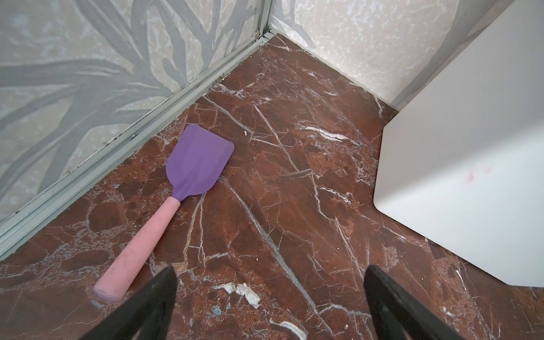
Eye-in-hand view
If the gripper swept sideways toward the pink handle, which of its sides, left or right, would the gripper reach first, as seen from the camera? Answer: Right.
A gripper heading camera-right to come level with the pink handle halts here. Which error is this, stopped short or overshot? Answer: Overshot.
